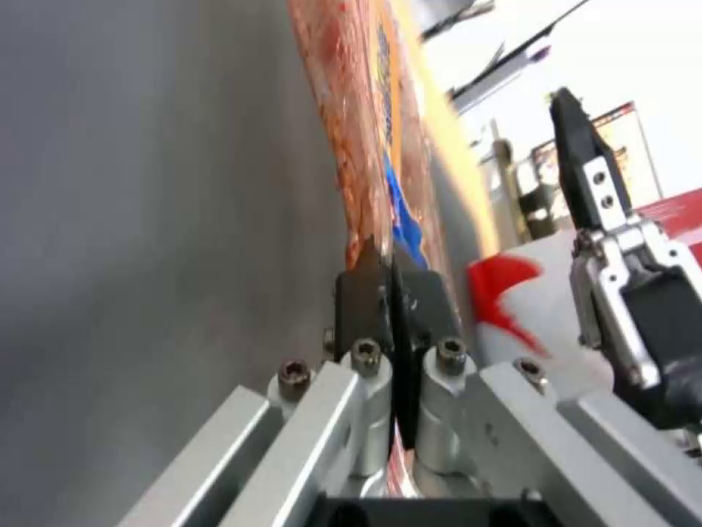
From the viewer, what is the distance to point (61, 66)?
0.104 meters

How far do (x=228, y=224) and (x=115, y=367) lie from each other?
59 mm

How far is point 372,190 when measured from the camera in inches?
5.41

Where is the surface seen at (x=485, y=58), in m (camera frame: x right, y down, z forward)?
(0.958, -1.092, 2.532)

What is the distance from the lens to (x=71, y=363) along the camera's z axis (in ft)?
0.292

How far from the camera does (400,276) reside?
0.125m

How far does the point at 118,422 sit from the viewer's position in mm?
94

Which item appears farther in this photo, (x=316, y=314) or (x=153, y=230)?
(x=316, y=314)

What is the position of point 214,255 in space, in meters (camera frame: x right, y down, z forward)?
(-0.051, -0.002, 0.134)

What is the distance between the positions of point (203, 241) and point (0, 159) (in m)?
0.056

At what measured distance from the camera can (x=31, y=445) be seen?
0.079 metres

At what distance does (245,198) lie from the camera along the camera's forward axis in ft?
0.506

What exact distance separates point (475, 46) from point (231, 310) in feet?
8.814

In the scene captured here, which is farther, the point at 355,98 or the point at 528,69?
the point at 528,69

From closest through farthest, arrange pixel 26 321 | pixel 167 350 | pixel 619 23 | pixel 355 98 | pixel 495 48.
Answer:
1. pixel 26 321
2. pixel 167 350
3. pixel 355 98
4. pixel 495 48
5. pixel 619 23

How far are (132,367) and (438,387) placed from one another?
3.35 inches

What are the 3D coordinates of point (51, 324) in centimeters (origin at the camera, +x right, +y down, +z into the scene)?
(-7.4, 1.1, 8.7)

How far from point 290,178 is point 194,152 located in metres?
0.057

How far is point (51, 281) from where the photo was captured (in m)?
0.090

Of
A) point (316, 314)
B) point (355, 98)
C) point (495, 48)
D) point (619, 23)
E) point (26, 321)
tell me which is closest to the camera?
point (26, 321)

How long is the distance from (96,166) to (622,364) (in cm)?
21.4

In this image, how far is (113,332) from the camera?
0.099m
